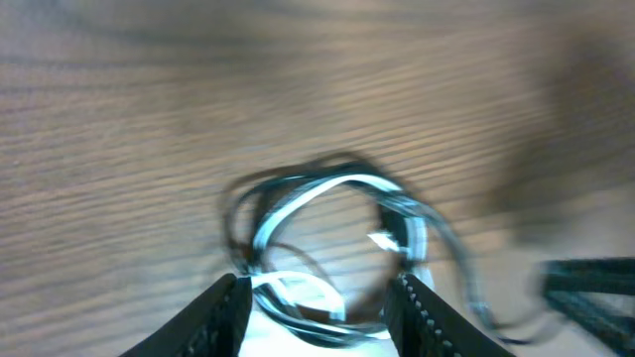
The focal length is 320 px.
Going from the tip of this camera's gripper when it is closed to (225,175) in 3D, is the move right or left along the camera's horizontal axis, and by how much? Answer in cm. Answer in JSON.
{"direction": "left", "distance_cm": 6.4}

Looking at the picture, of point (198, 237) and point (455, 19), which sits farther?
point (455, 19)

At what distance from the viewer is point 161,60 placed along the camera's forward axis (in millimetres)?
209

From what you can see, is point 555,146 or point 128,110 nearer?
point 128,110

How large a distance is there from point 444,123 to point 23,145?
290 mm

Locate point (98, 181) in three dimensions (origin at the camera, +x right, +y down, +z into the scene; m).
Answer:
(-0.140, 0.002, 0.203)

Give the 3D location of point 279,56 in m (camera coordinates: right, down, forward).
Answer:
(-0.029, -0.087, 0.228)

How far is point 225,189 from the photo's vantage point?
22.2 cm

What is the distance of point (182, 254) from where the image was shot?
21.6 cm

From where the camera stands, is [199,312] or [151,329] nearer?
[199,312]

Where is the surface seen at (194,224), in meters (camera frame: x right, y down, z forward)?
(-0.085, 0.031, 0.218)

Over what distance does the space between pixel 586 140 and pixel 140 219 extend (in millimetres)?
385

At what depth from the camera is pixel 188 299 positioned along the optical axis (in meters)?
0.218

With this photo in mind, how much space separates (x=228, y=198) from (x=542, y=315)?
0.984ft

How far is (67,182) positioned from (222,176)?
93 millimetres

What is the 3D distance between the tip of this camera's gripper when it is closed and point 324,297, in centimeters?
15.7

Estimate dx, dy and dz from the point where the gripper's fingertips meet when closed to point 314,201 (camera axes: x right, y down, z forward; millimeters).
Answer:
(-3, -17, 142)

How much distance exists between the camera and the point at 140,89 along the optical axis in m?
0.207

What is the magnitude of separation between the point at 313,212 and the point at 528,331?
0.233 meters

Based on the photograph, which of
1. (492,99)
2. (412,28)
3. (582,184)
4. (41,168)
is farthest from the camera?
(582,184)

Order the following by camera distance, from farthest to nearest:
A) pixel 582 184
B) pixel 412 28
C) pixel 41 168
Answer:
pixel 582 184 → pixel 412 28 → pixel 41 168

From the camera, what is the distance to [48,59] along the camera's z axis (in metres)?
0.194

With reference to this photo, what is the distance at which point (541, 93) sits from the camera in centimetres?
28.6

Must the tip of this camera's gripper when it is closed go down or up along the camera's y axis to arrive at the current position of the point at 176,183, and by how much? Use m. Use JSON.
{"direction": "up", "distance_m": 0.030}

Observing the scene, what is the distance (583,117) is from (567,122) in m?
0.021

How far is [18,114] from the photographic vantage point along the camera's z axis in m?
0.191

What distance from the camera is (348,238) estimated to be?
24.5 centimetres
